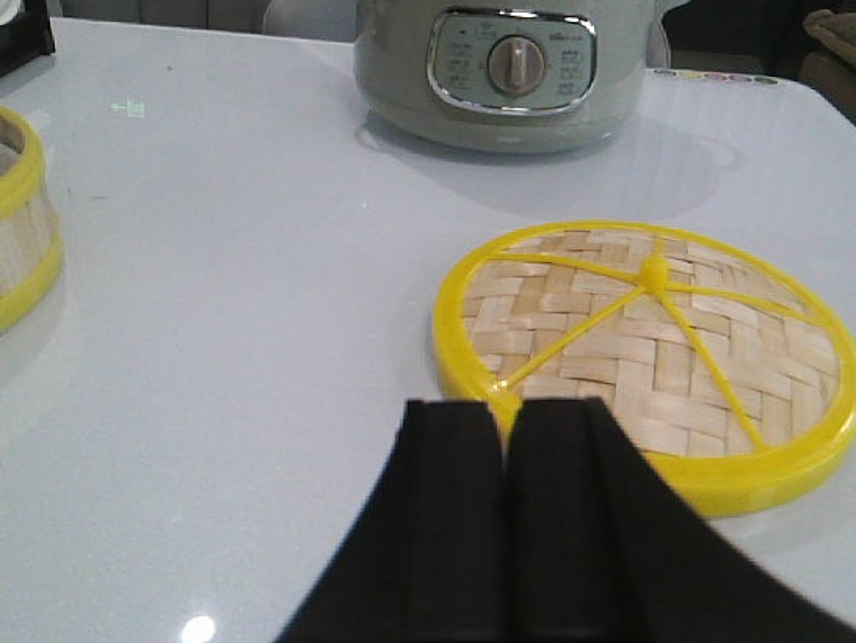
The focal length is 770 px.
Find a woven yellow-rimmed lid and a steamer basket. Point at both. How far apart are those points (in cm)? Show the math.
Woven yellow-rimmed lid: at (732, 377), depth ≈ 35.4 cm
Steamer basket: at (29, 226), depth ≈ 39.4 cm
Gap in the image plane ≈ 35.2 cm
Depth gap = 39.4 - 35.4 = 4.0 cm
Total distance = sqrt(gap in the image plane^2 + depth gap^2) = sqrt(35.2^2 + 4.0^2) = 35.4 cm
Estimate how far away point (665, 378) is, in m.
0.35
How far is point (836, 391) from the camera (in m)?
0.37
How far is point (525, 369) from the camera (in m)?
0.35
